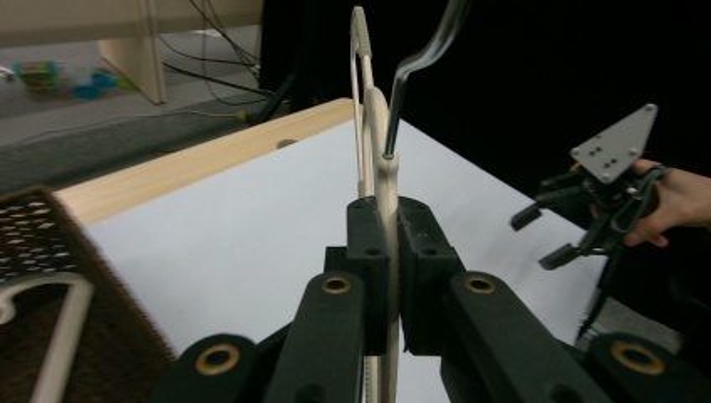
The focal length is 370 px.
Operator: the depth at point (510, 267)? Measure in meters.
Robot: 0.523 m
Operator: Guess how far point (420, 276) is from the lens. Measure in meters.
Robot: 0.078 m
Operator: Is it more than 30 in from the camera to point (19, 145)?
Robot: Yes
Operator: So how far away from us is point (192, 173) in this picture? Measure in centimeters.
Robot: 54.4 cm
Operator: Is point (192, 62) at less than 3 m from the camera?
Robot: Yes
